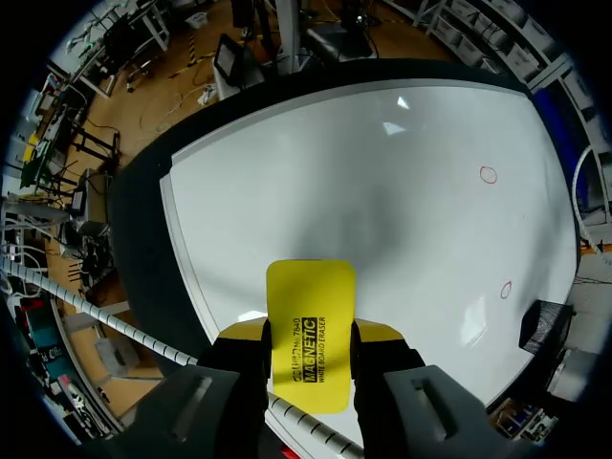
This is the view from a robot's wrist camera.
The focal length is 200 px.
> Tell me: point (328,344) or point (266,175), which is nearer the camera? Tell me briefly.
Closer: point (328,344)
> Work out which of point (193,242) and point (320,292) is closer to the camera. Answer in a sentence.
Point (320,292) is closest.
> I want to know how far point (254,132) is from the camera. Answer in a sentence.
Point (254,132) sits about 7.3 inches away.
> Tell me the distance from the viewpoint to point (365,166). Answer in a sentence.
Point (365,166) sits about 7.1 inches away.
